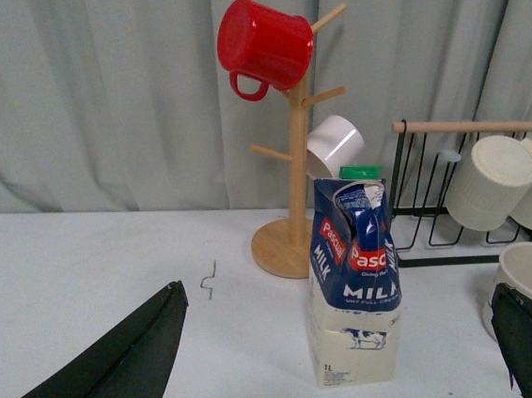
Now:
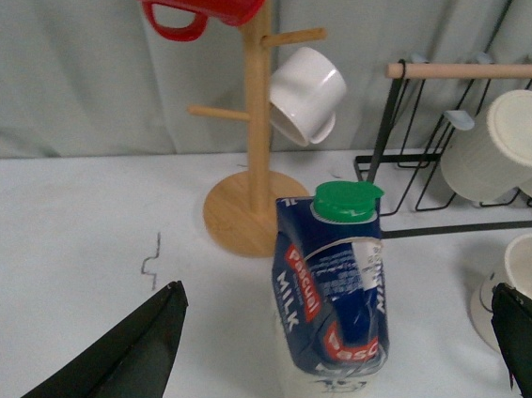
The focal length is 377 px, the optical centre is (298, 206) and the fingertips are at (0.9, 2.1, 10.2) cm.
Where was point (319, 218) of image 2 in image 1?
[342, 179]
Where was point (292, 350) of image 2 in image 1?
[326, 293]
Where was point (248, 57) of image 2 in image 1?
[293, 114]
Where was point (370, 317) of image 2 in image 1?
[377, 228]
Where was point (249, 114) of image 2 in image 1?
[292, 156]
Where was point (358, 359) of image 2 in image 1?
[372, 268]
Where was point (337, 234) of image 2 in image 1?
[354, 182]
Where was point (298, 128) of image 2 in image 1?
[328, 168]
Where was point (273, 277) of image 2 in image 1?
[312, 252]
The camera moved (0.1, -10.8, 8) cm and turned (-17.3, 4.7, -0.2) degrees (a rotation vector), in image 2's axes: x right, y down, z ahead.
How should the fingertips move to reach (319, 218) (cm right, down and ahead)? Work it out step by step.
In image 1: (342, 179)
Lens distortion: small
Without the rotation = (342, 179) rotated by (17.3, -4.7, 0.2) degrees = (313, 59)
Disparity in y = 59 - 218 = -159 px
Pixels from centre = 59 - 206 = -147 px
Depth = (focal length × move down - pixels from centre × move ahead) / disparity = (377 × (-10.8) - (-147) × 8) / (-159) = (-4071.6 - (-1176)) / (-159) = -2895.6 / (-159) = 18.2 cm
Right of the camera = (x - centre x) × depth / focal length = (319 - 298) × 18.2 / 377 = 1.0 cm
Down from the camera = (y - centre y) × depth / focal length = (218 - 206) × 18.2 / 377 = 0.6 cm
Offset = (right, down, depth) - fingertips = (1.0, 0.6, 18.2) - (0.9, 2.1, 10.2) = (0.1, -1.5, 8.0) cm
Would the fingertips close on that exact spot? no
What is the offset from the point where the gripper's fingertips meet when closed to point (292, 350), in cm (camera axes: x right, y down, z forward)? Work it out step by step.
In image 1: (326, 293)
Lens distortion: small
Without the rotation = (326, 293) rotated by (17.3, -4.7, 0.2) degrees = (294, 178)
Disparity in y = 178 - 350 = -172 px
Pixels from centre = 178 - 206 = -28 px
Depth = (focal length × move down - pixels from centre × move ahead) / disparity = (377 × (-10.8) - (-28) × 8) / (-172) = (-4071.6 - (-224)) / (-172) = -3847.6 / (-172) = 22.4 cm
Right of the camera = (x - centre x) × depth / focal length = (292 - 298) × 22.4 / 377 = -0.4 cm
Down from the camera = (y - centre y) × depth / focal length = (350 - 206) × 22.4 / 377 = 8.6 cm
Offset = (right, down, depth) - fingertips = (-0.4, 8.6, 22.4) - (0.9, 2.1, 10.2) = (-1.3, 6.5, 12.2) cm
Would the fingertips close on that exact spot? no
